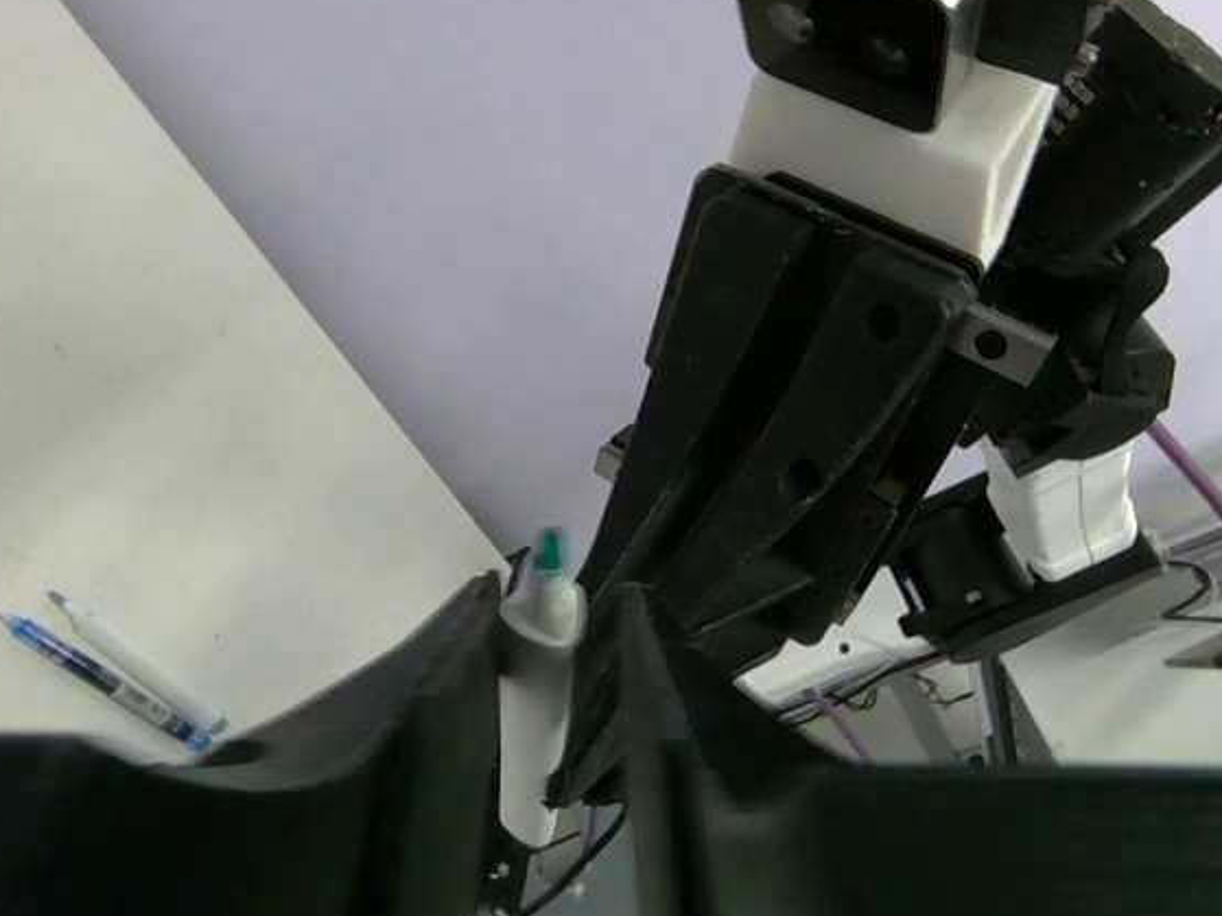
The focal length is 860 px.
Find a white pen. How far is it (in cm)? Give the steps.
Pixel: (88, 626)
Edges: (48, 594), (221, 731)
Span in pixels = sqrt((221 - 48)^2 + (731 - 594)^2) = 221 px
Actual span ≈ 11.3 cm
Distance = focal length * actual span / span in pixels = 860 * 11.3 / 221 = 44.0 cm
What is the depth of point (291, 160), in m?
0.740
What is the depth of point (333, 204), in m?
0.755
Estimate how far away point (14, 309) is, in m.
0.481
